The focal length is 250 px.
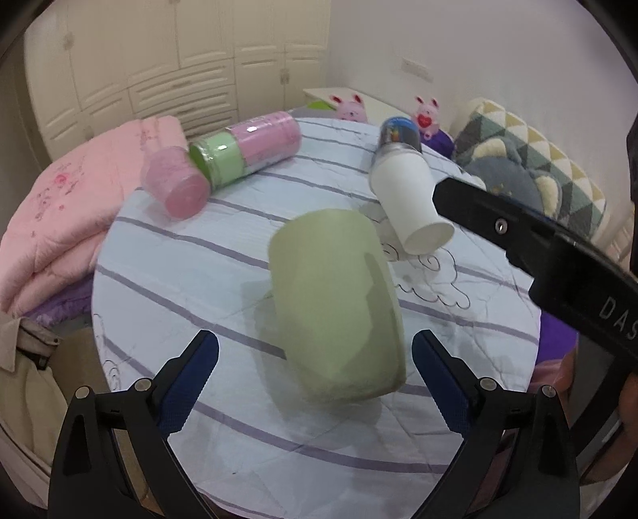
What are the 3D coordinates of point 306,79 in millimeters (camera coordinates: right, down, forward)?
(-93, -1491, 1657)

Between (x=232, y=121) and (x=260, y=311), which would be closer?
(x=260, y=311)

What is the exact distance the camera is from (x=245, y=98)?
61.14 inches

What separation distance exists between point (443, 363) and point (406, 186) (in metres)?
0.17

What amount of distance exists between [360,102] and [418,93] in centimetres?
85.2

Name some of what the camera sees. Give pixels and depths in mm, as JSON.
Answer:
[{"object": "green cup", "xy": [335, 304], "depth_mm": 120}]

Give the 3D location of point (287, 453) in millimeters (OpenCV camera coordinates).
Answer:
(-19, 119, 117)

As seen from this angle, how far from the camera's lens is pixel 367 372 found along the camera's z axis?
10.8 cm

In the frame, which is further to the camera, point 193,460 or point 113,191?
point 113,191

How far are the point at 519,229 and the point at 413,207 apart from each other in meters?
0.14

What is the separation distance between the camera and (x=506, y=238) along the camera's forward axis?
72 millimetres

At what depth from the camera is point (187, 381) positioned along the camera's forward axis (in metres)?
0.08

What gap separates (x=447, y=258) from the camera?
9.04 inches

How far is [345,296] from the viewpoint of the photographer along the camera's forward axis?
12.1 cm

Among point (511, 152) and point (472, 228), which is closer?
point (472, 228)

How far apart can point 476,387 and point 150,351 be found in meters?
0.20

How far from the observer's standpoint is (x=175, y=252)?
210 mm

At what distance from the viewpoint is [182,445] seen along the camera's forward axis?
0.359ft
